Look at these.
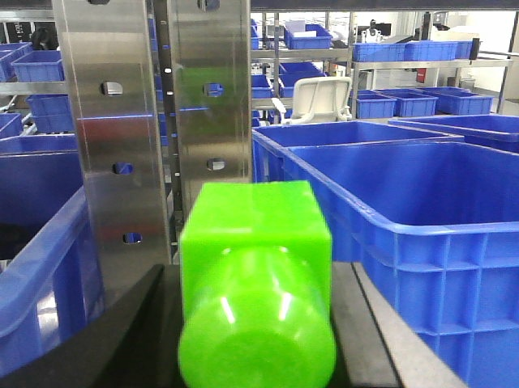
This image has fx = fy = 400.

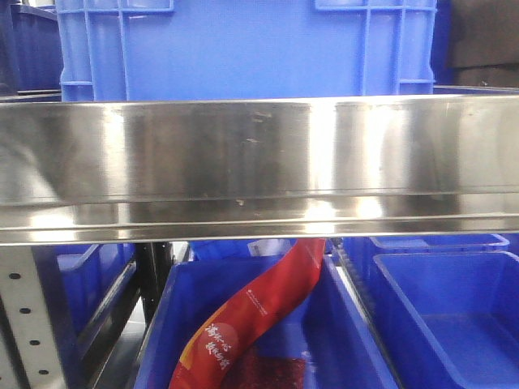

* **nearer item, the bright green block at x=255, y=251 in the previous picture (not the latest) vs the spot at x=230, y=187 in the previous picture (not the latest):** The bright green block at x=255, y=251 in the previous picture (not the latest).
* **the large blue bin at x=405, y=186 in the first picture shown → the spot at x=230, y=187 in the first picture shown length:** 0.628 m.
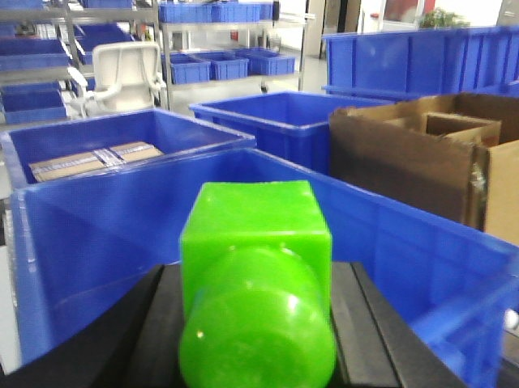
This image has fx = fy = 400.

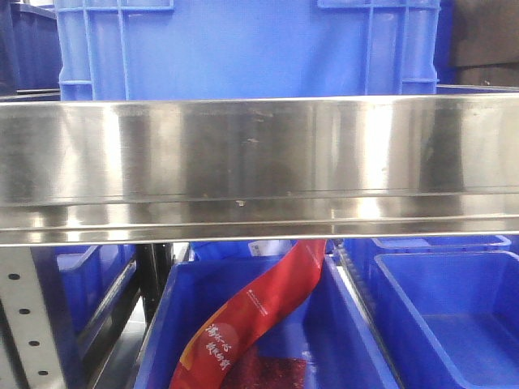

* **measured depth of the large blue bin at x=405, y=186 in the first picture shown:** 0.678 m.
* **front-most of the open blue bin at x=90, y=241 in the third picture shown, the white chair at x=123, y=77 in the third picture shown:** The open blue bin.
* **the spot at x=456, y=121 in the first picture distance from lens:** 1.156 m.
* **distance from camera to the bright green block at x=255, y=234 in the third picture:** 0.083 m.
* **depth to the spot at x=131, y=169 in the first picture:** 0.243 m.
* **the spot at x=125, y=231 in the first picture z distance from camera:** 0.253 m.
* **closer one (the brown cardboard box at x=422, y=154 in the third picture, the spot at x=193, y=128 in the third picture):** The brown cardboard box at x=422, y=154 in the third picture.
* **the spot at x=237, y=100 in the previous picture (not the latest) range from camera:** 1.065 m.
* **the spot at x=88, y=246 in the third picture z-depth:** 0.508 m.
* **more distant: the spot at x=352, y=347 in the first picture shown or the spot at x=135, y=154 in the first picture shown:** The spot at x=135, y=154 in the first picture shown.
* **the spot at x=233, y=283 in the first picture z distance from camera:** 0.076 m.
